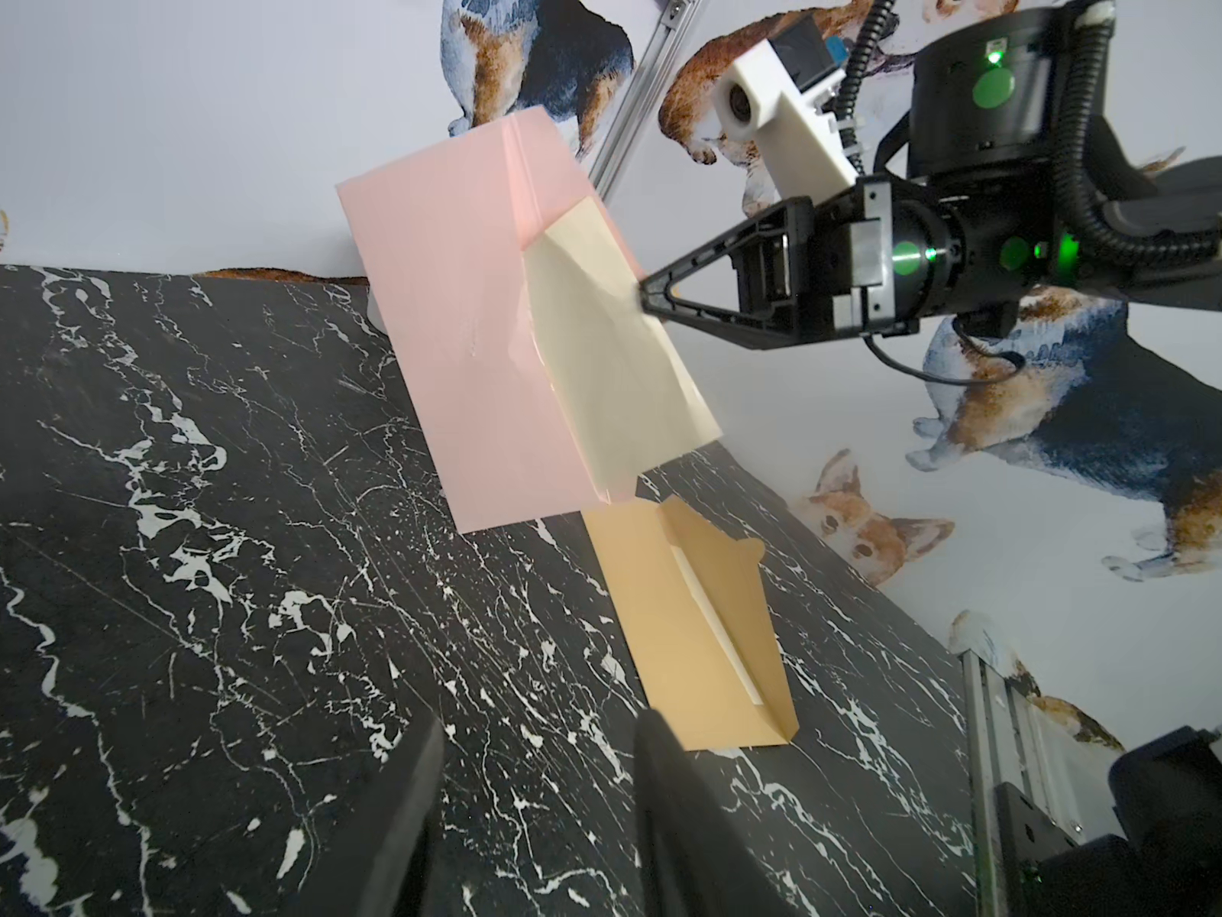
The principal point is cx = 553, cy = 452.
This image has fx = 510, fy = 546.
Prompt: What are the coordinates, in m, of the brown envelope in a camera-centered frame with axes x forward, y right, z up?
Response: (0.397, 0.114, -0.131)

